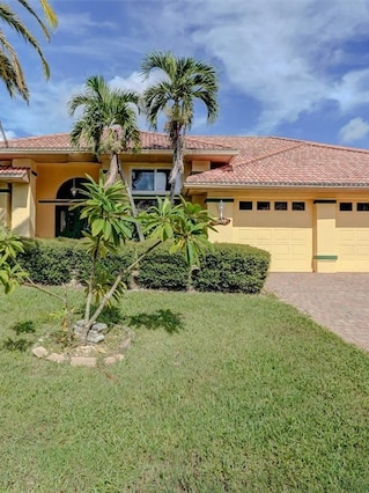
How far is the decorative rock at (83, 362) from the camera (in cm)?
438.7
